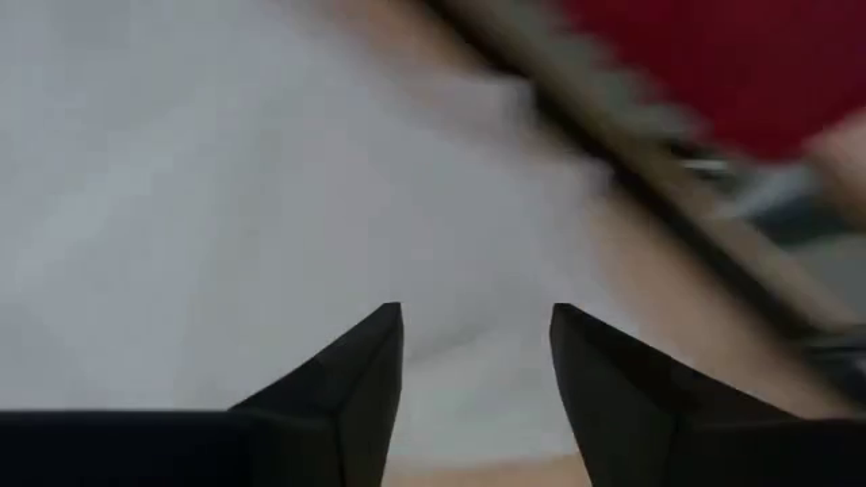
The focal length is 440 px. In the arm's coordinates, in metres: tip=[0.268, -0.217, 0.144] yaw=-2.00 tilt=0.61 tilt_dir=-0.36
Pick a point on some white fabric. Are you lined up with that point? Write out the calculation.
White fabric: pixel (248, 195)
Where the gripper would land if it went straight down: (466, 341)
Gap right in the image: about -0.137 m
Gap up in the image: about 0.090 m
Image right, in the arm's axes = (cos(yaw), sin(yaw)) = (cos(-2.00), sin(-2.00)) = (-0.416, -0.909)
Image up, in the arm's axes = (-sin(yaw), cos(yaw)) = (0.909, -0.416)
Move = gap right * image right + gap up * image up = -0.137 * (-0.416, -0.909) + 0.090 * (0.909, -0.416) = (0.139, 0.087) m
Target = tip + move = (0.268, -0.217) + (0.139, 0.087) = (0.407, -0.130) m
Distance to move = sqrt(0.139^2 + 0.087^2) = 0.164 m
Lined up (within 0.02 m)? 0.164 >= 0.02, so no
